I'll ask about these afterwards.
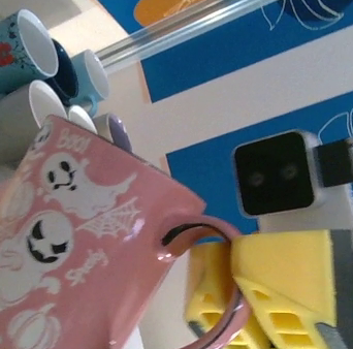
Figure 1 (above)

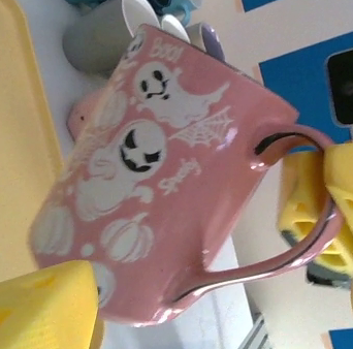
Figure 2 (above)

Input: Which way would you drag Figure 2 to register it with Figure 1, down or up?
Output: down
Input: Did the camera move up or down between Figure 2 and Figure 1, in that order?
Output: up
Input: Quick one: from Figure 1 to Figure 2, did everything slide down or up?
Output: up
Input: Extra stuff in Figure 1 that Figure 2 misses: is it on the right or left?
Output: right
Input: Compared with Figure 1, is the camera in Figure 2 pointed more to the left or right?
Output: left
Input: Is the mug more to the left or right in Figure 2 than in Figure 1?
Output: right
